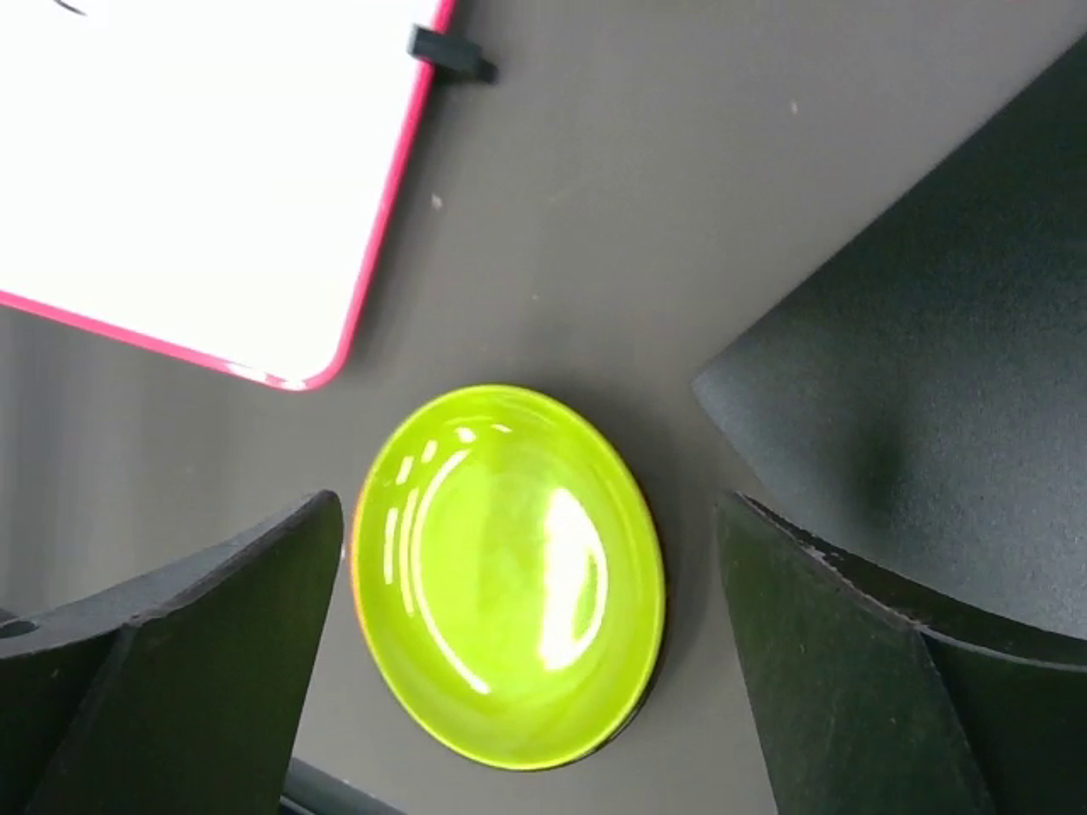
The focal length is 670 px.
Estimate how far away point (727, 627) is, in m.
0.25
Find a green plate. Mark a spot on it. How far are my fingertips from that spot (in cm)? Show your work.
Where the fingertips would meet: pixel (526, 503), depth ≈ 14.9 cm
Green plate: pixel (506, 573), depth ≈ 28.5 cm
Forward = object depth - fingertip depth = 28.5 - 14.9 = 13.6 cm
Right of the fingertips ≈ -1.2 cm
Down from the fingertips ≈ 4.8 cm
Straight-line distance = √(forward² + right² + down²) = √(13.6² + (-1.2)² + 4.8²) = 14.5 cm
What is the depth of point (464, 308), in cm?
31.7
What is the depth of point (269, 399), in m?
0.38
